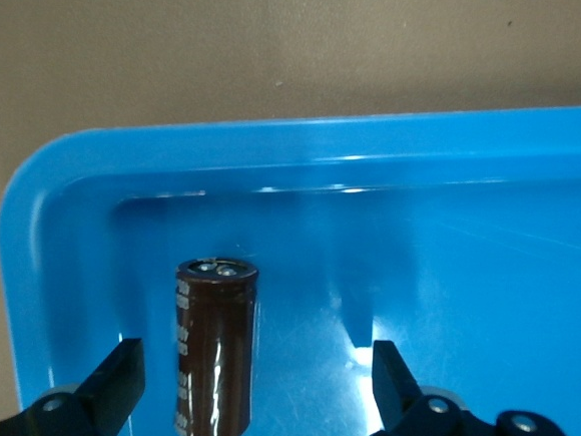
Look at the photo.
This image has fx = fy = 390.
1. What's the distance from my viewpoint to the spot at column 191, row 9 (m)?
0.144m, roughly.
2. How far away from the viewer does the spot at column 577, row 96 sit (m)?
Approximately 0.150m.
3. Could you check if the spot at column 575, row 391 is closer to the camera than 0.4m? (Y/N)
Y
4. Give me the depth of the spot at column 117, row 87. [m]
0.148m from the camera.
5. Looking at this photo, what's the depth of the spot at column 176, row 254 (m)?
0.154m, roughly.
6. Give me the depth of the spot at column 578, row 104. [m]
The depth is 0.151m.
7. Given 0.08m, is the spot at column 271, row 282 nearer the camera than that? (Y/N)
N
